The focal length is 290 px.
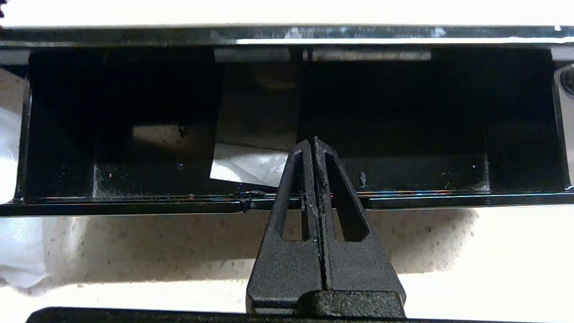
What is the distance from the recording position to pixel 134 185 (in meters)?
0.159

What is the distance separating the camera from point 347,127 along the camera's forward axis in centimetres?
17.3

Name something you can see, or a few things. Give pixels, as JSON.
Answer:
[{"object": "pale sachet", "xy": [248, 165]}]

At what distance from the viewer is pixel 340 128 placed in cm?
17.3

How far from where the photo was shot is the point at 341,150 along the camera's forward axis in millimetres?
171

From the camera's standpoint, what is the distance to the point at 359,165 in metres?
0.170

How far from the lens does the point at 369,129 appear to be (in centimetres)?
17.3

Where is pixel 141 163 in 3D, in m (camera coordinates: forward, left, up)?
(0.162, 0.083, 0.000)

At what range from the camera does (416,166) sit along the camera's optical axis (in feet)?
0.553

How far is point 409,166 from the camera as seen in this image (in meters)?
0.169
